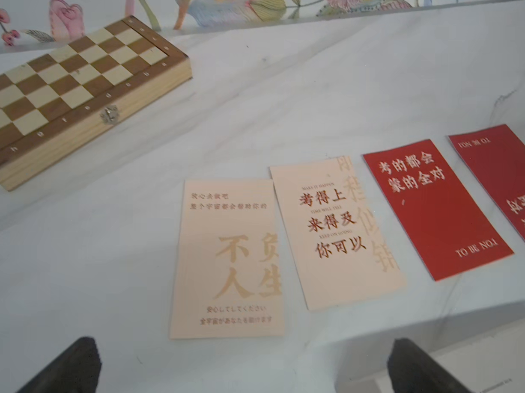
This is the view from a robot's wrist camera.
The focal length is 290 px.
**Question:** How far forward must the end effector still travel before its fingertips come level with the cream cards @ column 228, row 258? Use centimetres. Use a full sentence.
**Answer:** Along where the gripper points, the separation between its tips and the cream cards @ column 228, row 258 is 14.8 cm.

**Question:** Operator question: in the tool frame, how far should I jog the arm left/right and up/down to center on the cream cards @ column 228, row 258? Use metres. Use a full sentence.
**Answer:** The alignment correction needed for the cream cards @ column 228, row 258 in the gripper frame is 0.023 m to the left and 0.080 m down.

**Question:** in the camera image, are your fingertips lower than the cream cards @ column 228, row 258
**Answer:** Yes.

